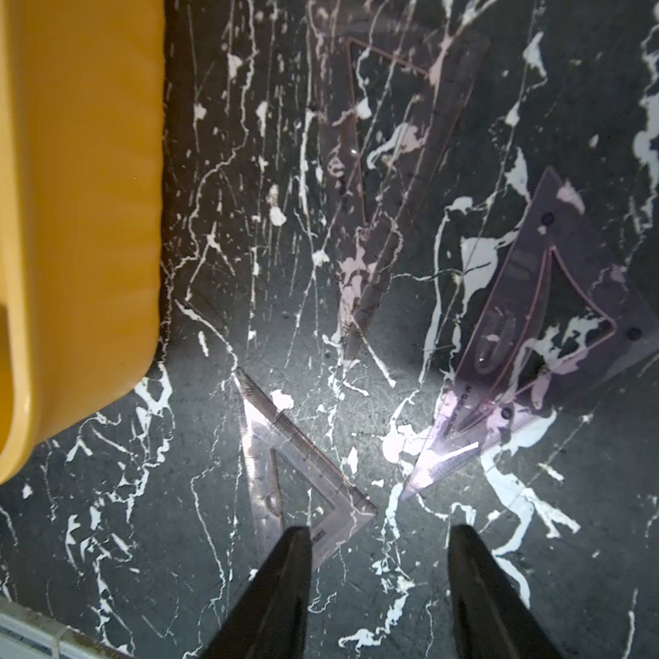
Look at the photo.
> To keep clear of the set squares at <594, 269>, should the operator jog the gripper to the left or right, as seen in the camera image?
left
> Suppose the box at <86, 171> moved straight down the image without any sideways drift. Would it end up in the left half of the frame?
yes
